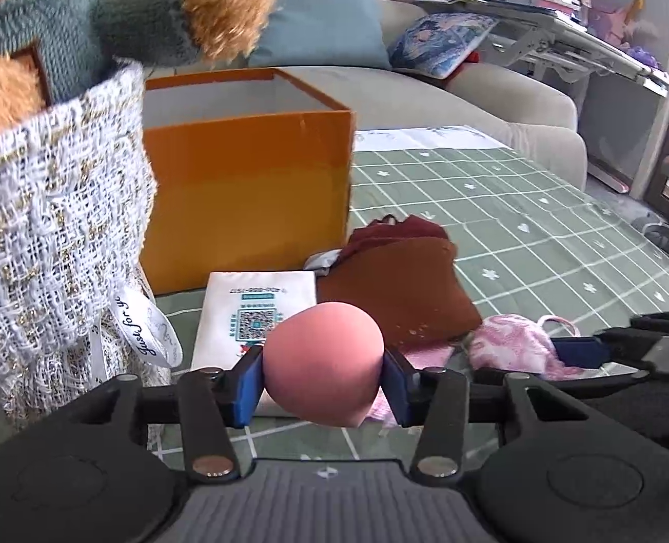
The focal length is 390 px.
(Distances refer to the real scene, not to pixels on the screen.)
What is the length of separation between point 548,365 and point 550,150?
0.832 meters

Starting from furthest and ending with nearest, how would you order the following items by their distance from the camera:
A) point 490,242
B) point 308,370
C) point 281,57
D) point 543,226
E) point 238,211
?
point 281,57, point 543,226, point 490,242, point 238,211, point 308,370

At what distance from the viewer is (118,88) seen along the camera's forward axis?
0.088 m

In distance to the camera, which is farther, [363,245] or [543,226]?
[543,226]

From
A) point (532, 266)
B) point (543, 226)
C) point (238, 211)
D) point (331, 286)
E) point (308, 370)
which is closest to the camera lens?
point (308, 370)

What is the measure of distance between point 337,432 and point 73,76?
19.1 cm

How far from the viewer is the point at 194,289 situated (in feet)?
0.833

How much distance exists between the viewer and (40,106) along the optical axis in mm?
70

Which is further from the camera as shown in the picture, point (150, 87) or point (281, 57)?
point (281, 57)

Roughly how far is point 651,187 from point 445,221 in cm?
207.6

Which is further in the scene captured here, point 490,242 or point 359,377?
point 490,242

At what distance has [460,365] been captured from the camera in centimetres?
21.8

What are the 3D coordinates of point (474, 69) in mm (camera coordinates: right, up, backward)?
(419, 593, -965)

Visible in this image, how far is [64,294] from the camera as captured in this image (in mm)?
89

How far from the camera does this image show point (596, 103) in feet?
5.402

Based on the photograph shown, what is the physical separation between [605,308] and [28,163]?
1.217 feet

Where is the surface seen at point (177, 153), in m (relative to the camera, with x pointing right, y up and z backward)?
(-0.086, 0.065, -0.190)

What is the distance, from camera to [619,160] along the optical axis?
164.2 cm

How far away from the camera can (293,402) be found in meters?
0.120

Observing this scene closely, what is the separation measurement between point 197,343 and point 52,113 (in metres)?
0.157

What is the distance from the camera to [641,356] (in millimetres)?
140

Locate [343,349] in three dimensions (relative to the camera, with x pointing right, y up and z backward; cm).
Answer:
(0.3, -2.5, -12.2)

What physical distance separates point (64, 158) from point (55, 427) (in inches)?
2.45
